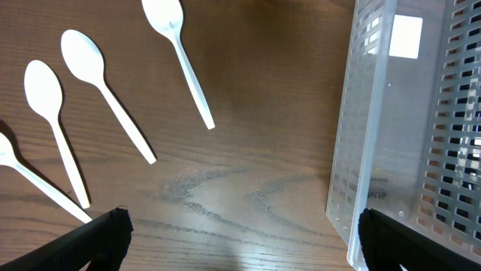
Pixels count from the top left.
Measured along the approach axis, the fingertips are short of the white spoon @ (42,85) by 0.187 m.
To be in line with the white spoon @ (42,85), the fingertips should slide 0.216 m left.
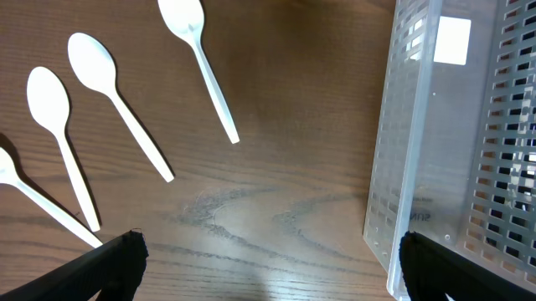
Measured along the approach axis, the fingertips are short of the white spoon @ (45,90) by 0.189 m.
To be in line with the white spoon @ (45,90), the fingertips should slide 0.217 m left.
